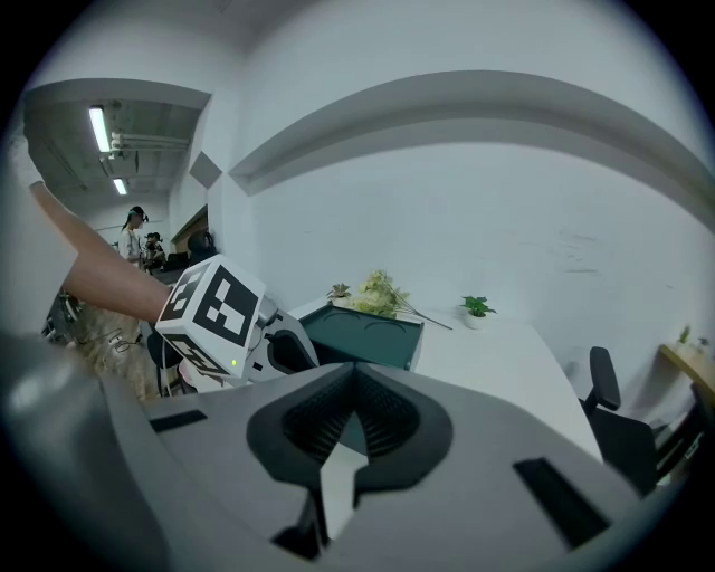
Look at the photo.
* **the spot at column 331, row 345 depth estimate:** 28.1cm
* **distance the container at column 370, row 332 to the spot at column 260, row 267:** 100.2cm
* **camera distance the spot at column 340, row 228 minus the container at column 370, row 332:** 35.0cm
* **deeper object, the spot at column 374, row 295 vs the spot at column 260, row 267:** the spot at column 260, row 267
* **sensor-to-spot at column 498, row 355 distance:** 30.4cm
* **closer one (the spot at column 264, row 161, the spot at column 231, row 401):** the spot at column 231, row 401
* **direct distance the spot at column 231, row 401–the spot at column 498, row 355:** 46.4cm
